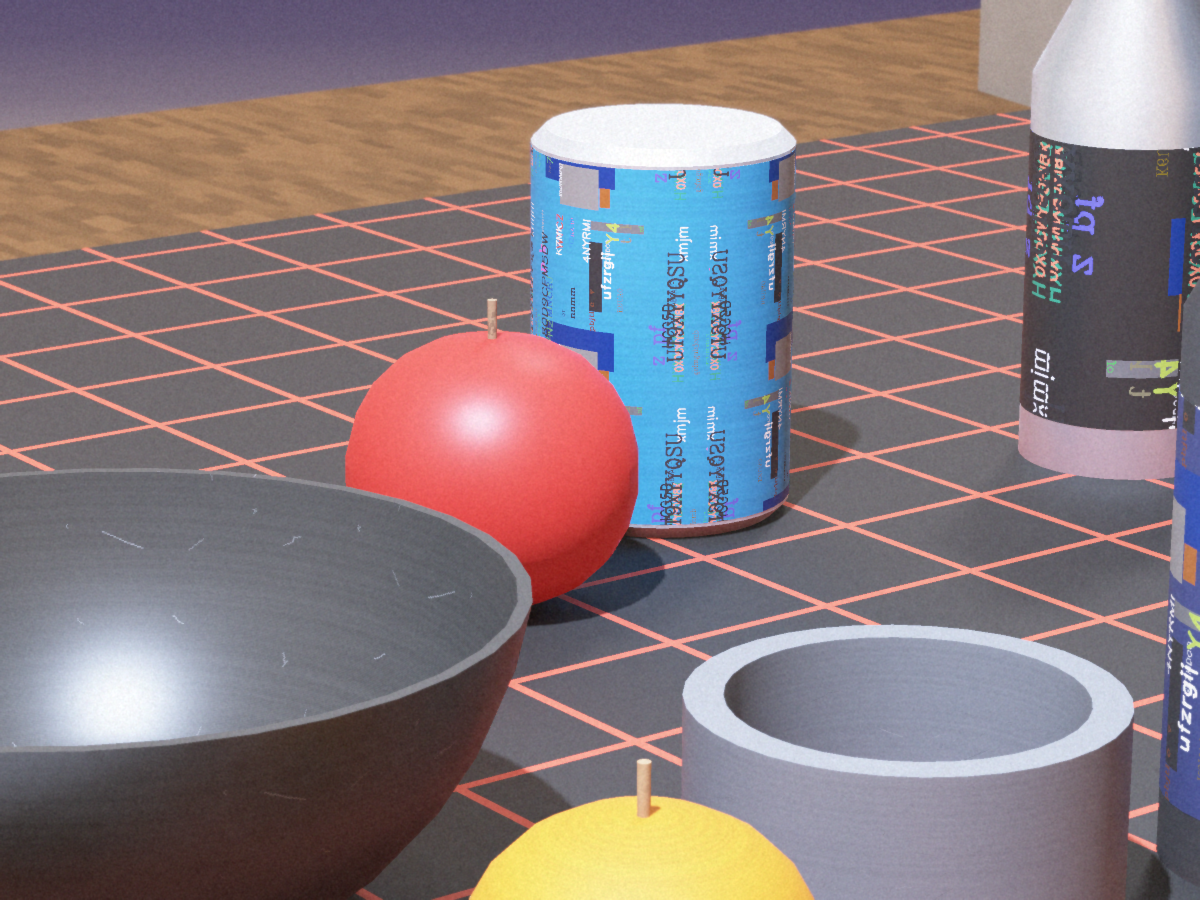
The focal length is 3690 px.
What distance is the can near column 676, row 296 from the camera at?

39.6 inches

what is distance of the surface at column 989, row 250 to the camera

54.2 inches

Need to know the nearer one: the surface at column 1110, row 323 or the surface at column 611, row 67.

the surface at column 1110, row 323

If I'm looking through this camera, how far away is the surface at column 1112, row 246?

42.0 inches

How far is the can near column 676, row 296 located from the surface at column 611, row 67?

205.6 inches

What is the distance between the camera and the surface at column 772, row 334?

40.3 inches

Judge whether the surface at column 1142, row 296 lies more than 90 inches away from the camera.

no

